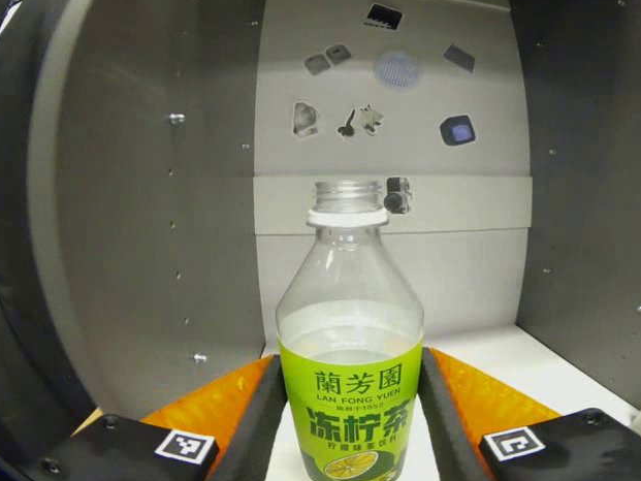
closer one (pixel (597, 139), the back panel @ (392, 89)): pixel (597, 139)
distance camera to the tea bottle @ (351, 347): 0.11 meters
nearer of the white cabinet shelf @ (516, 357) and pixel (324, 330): pixel (324, 330)
